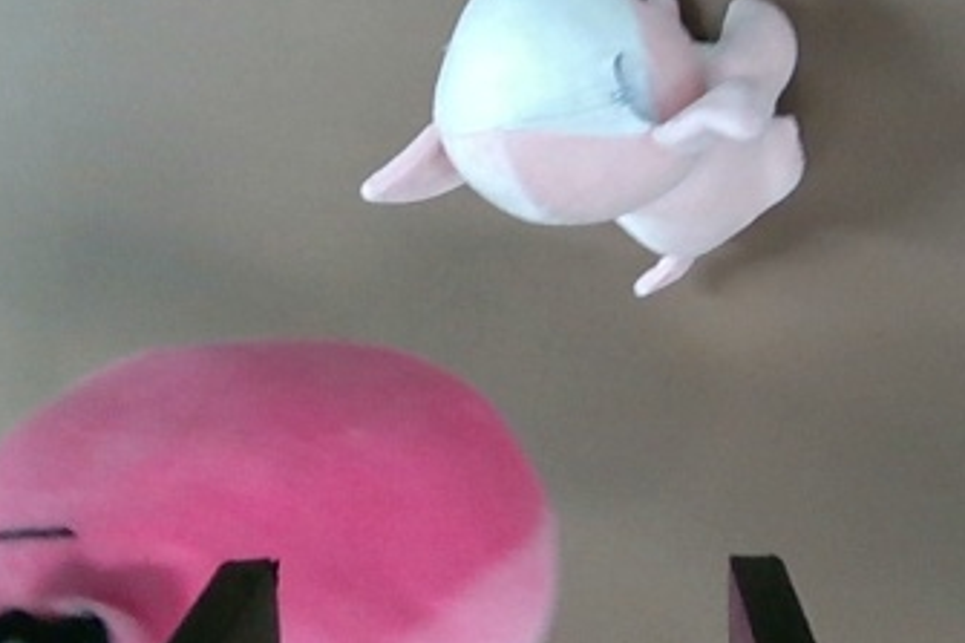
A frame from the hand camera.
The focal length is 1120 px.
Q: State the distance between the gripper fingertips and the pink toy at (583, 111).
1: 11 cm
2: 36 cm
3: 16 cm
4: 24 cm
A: 4
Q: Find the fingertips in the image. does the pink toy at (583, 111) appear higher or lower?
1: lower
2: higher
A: 2
